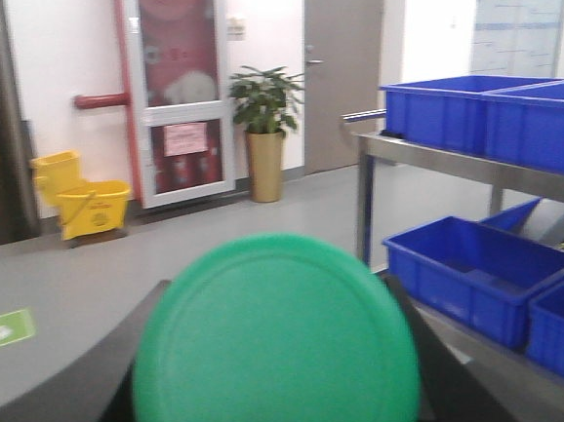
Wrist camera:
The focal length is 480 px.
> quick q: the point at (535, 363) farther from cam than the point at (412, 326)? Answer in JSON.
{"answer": true}
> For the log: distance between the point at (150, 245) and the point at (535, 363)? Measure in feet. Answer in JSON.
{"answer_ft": 7.7}
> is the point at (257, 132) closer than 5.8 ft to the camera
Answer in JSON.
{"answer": false}
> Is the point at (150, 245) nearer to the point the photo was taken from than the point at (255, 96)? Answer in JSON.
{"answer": true}
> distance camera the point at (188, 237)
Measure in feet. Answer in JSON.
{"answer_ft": 10.4}
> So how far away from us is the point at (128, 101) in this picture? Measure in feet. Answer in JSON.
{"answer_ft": 10.5}
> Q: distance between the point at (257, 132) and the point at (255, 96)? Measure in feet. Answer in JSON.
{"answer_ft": 0.9}
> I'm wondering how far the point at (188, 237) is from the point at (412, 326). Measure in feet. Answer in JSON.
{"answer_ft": 10.3}
